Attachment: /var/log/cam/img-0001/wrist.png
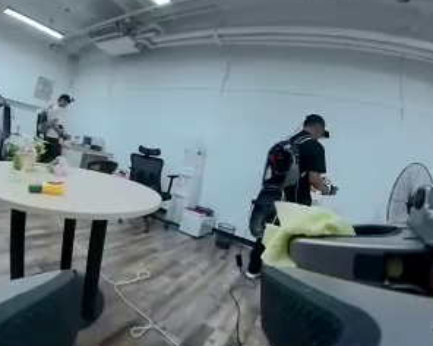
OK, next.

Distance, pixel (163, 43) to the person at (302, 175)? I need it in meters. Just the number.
3.25

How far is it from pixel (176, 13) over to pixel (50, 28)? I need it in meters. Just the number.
2.49

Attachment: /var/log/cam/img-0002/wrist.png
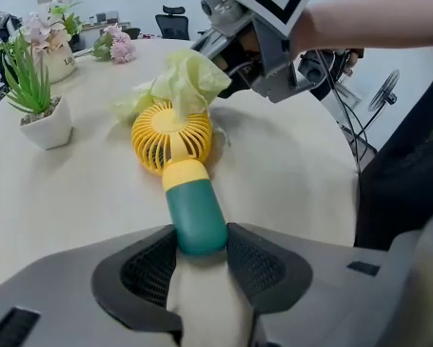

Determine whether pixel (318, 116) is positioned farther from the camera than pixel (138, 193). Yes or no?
yes

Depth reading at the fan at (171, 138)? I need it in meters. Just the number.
0.12

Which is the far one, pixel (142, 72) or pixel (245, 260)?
pixel (142, 72)

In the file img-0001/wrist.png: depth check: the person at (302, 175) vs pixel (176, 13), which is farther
pixel (176, 13)

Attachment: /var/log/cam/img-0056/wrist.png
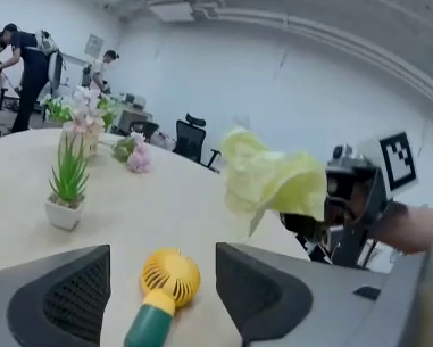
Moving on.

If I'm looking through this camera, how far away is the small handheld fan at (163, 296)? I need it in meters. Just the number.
0.17

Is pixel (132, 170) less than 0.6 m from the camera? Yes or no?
yes

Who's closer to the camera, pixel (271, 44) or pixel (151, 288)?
pixel (151, 288)

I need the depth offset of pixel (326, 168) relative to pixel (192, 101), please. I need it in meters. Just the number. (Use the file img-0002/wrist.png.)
0.09

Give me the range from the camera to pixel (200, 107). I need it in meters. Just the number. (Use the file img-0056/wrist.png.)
3.11

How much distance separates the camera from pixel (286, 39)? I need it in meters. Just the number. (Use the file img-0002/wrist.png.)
0.09

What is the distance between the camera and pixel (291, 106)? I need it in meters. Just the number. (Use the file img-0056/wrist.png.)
2.67

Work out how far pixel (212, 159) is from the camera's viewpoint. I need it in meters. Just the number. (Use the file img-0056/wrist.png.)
2.63

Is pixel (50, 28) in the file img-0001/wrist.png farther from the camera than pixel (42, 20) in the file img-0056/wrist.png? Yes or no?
yes

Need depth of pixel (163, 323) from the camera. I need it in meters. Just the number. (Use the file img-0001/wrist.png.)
1.22

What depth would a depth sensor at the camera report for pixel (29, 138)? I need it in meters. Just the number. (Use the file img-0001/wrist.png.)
0.94

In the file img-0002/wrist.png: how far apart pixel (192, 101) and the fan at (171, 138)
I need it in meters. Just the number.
0.04

